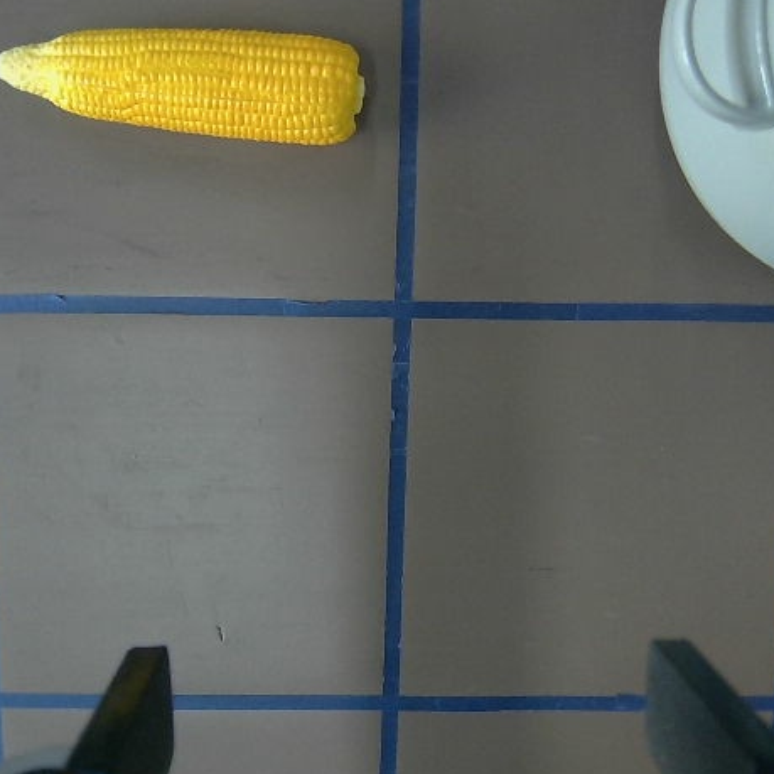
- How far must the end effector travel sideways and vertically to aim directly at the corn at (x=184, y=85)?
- 88 millimetres left / 176 millimetres up
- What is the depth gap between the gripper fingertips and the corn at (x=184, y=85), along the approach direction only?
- 232 millimetres
